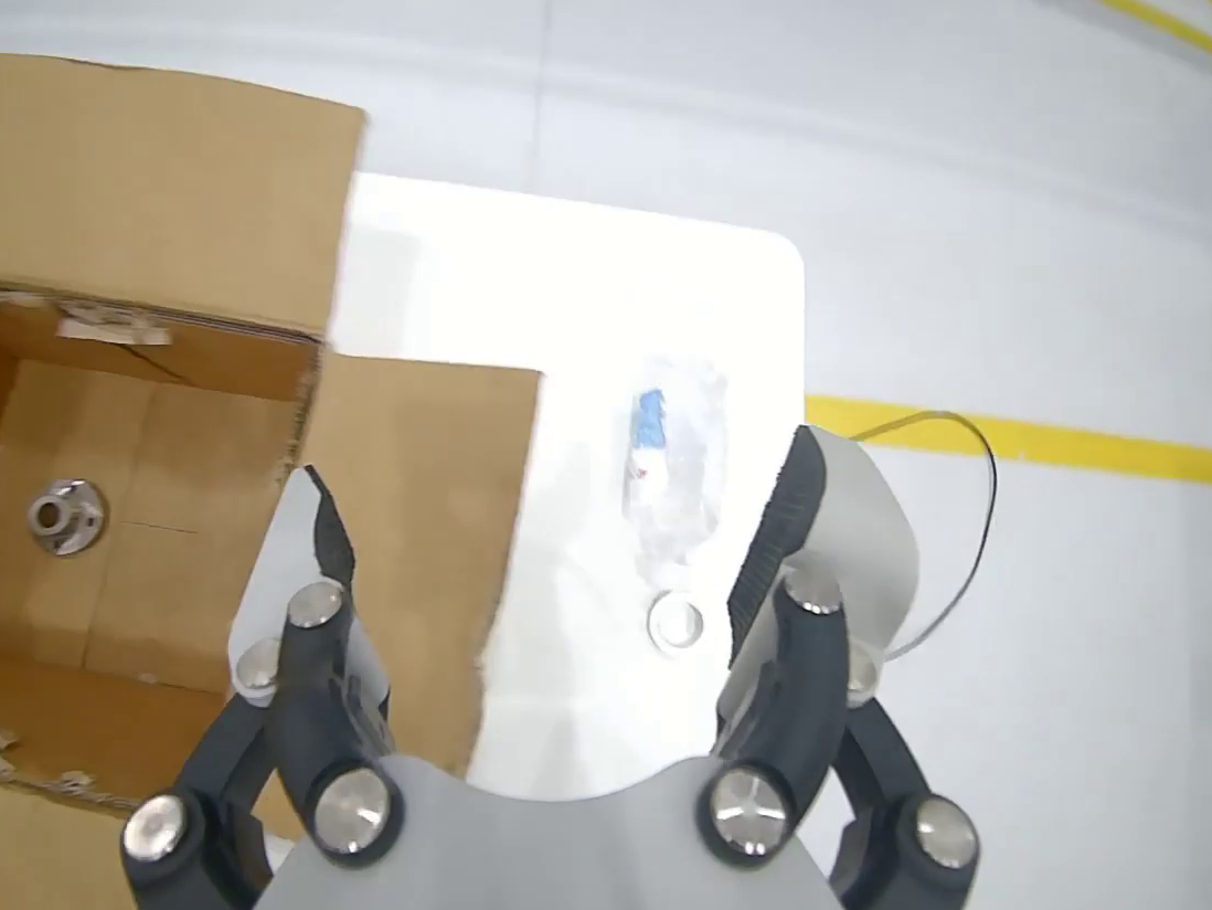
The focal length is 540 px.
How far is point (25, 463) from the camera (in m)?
0.38
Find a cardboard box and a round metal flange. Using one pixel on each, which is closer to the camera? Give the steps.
Cardboard box: pixel (112, 252), depth ≈ 25.6 cm
Round metal flange: pixel (67, 515), depth ≈ 36.9 cm
Depths: 25.6 < 36.9
Answer: cardboard box
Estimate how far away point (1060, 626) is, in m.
1.06
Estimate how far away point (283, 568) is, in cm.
9.6
